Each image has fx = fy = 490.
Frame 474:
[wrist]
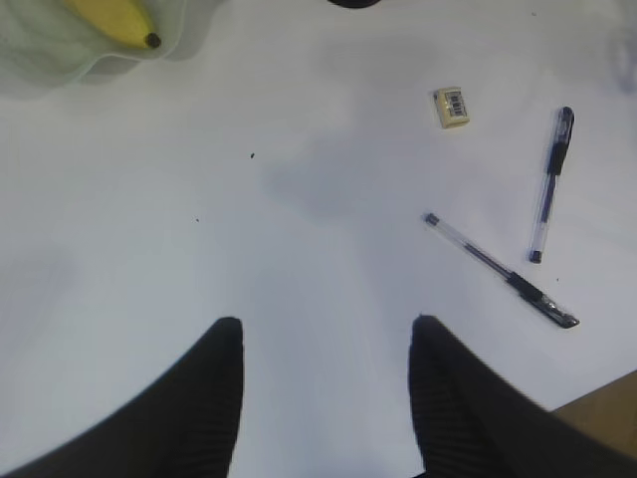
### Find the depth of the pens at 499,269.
404 mm

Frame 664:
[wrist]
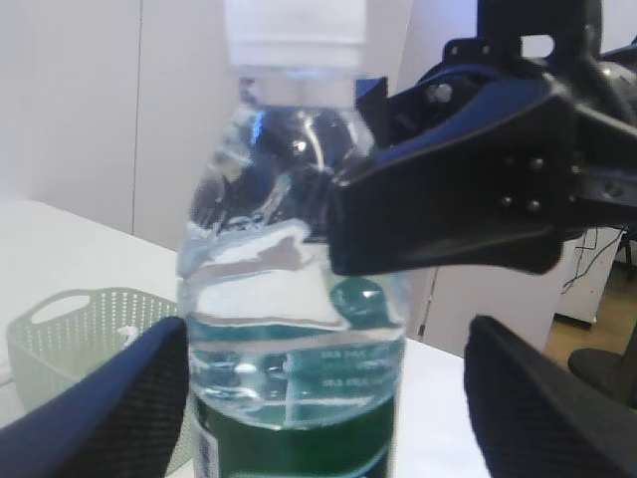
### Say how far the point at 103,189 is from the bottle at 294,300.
1265 mm

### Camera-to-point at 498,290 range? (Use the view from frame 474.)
401 mm

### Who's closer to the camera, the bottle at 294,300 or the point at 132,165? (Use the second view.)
the bottle at 294,300

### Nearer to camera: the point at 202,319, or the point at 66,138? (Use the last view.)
the point at 202,319

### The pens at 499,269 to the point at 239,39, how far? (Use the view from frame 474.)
284 mm

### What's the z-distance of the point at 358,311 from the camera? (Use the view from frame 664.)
120 mm

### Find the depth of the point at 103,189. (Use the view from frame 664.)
1254 mm

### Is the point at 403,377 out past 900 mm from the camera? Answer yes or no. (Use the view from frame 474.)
no

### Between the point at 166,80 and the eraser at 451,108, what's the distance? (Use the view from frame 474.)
234 mm

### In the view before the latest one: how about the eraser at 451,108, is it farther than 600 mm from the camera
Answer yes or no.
no

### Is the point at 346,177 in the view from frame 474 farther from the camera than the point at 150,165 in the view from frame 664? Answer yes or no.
no

